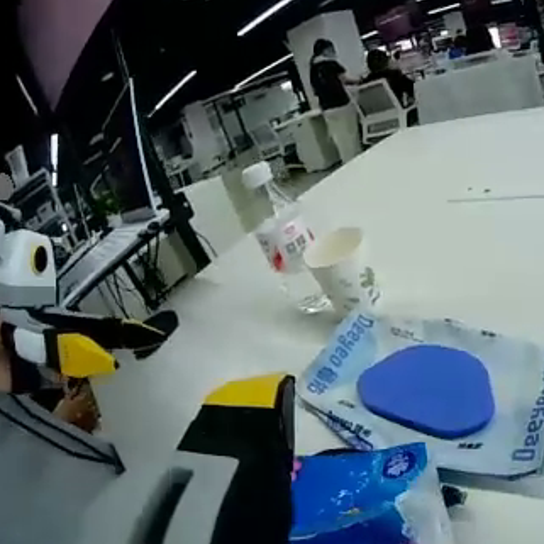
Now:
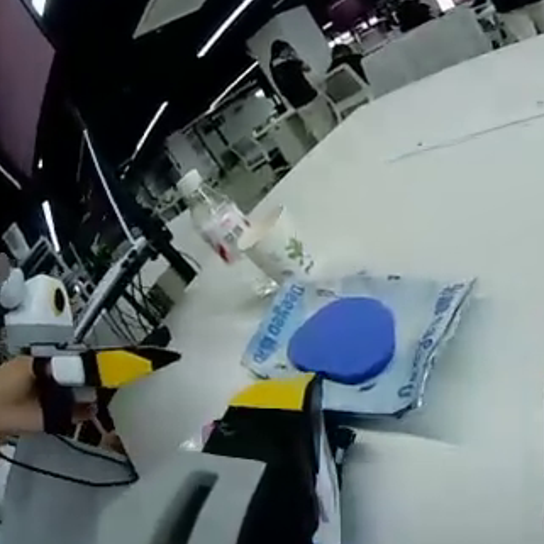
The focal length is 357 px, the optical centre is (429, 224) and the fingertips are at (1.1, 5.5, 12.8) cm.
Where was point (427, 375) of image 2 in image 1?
out of view
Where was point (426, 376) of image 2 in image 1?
out of view
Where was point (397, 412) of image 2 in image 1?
[512, 475]
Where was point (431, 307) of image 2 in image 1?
[537, 373]
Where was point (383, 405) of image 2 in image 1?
[494, 467]
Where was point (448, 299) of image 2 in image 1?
out of view
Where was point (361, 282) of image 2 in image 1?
[448, 330]
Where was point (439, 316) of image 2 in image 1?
out of view
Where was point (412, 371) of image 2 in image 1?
[527, 436]
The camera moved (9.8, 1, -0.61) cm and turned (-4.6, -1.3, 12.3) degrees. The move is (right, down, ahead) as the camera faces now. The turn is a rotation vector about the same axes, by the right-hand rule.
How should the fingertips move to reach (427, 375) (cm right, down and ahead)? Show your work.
Same point in image 1: out of view, so can't triangulate
Estimated depth ≈ 18.1 cm
Right of the camera ≈ -0.1 cm
Down from the camera ≈ 8.1 cm
From the fingertips = (right, down, depth) - fingertips = (-0.1, 8.1, 18.1) - (1.1, 5.5, 12.8) = (-1.2, 2.6, 5.3) cm
If I closed now, would that point be between the fingertips? no
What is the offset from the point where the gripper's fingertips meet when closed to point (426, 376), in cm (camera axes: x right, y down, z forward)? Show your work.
Same point in image 1: out of view, so can't triangulate
Estimated depth ≈ 17.9 cm
Right of the camera ≈ -0.2 cm
Down from the camera ≈ 8.1 cm
From the fingertips = (right, down, depth) - fingertips = (-0.2, 8.1, 17.9) - (1.1, 5.5, 12.8) = (-1.3, 2.6, 5.1) cm
If I closed now, would that point be between the fingertips? no
